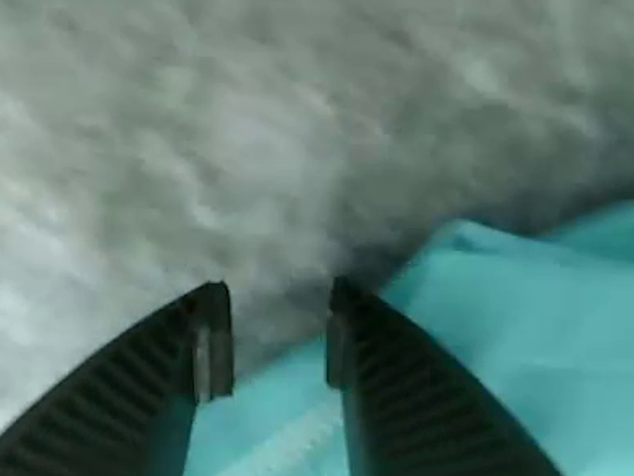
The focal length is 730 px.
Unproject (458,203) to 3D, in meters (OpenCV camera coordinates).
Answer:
(0.024, -0.006, 0.123)

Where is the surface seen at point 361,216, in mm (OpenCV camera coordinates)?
(7, -4, 122)

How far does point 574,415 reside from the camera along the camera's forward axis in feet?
0.504

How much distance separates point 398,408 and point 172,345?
35mm

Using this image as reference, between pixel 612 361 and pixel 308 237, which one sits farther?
pixel 612 361

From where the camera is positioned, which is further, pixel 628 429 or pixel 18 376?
pixel 628 429

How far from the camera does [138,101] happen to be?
102 mm

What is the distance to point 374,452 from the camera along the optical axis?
94mm

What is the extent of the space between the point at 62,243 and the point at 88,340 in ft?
0.075

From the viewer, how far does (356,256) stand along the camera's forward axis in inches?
5.02

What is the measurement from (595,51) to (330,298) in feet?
0.194

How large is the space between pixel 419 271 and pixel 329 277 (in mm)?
16

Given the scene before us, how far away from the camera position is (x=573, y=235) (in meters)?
0.129

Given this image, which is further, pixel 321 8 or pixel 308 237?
pixel 308 237

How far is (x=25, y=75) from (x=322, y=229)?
0.052 meters

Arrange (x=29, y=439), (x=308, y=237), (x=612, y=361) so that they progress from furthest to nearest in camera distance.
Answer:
(x=612, y=361), (x=308, y=237), (x=29, y=439)

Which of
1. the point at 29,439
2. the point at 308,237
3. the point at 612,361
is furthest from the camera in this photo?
the point at 612,361

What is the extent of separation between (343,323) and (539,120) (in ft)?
0.146

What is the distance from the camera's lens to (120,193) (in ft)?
0.365

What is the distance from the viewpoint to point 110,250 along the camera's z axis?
0.118 meters

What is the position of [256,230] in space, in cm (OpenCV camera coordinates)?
(-1.0, -0.1, 12.0)

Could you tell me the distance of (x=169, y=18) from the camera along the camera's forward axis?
0.312ft

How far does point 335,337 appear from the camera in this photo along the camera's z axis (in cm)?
12.5
